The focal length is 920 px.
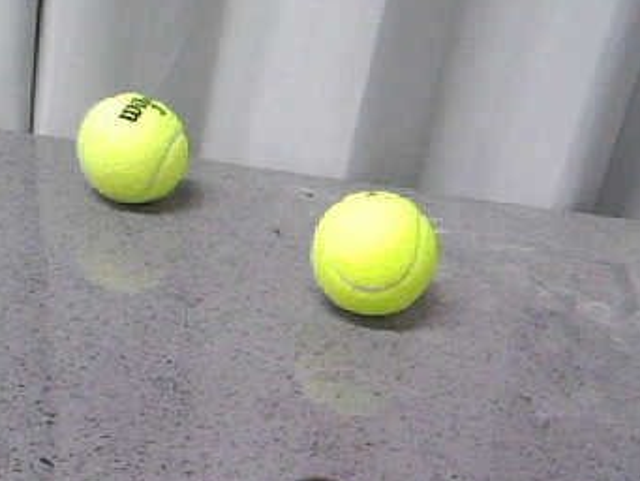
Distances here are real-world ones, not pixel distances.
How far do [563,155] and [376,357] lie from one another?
30.0 centimetres

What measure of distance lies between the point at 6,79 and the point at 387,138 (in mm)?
276

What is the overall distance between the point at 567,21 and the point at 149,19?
0.288 m

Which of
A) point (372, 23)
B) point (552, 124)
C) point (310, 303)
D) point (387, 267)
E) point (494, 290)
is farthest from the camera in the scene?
point (552, 124)

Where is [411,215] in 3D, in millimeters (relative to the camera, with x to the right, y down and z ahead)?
(48, -13, 486)

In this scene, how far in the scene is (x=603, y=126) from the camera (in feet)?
2.262

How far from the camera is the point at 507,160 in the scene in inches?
27.54

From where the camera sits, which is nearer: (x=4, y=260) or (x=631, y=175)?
(x=4, y=260)

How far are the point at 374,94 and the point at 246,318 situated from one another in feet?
0.817

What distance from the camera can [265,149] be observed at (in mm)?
695

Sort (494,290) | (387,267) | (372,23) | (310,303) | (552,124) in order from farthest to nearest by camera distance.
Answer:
(552,124) → (372,23) → (494,290) → (310,303) → (387,267)

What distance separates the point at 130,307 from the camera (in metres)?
0.468

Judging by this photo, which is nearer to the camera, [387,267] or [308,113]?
[387,267]

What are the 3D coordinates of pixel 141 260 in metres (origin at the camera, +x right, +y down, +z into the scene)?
(-0.101, 0.011, 0.518)

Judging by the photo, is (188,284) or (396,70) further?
(396,70)

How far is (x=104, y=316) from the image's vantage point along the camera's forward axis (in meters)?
0.454

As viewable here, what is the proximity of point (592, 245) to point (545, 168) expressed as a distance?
7.7 centimetres

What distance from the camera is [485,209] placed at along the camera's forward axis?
0.680m

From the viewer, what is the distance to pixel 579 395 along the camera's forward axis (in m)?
0.462

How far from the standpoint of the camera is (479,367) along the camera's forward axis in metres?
0.471

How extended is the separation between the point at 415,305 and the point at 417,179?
209 mm

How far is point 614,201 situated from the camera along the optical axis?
731mm

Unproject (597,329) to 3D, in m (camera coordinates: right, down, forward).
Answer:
(0.158, 0.051, 0.530)
